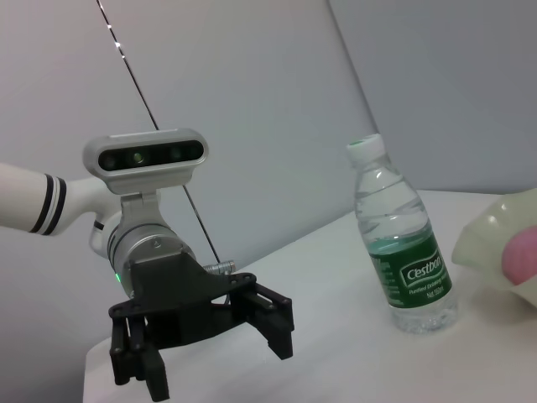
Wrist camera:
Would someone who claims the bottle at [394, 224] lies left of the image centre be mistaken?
yes
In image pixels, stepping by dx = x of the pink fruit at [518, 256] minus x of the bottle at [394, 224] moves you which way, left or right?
right
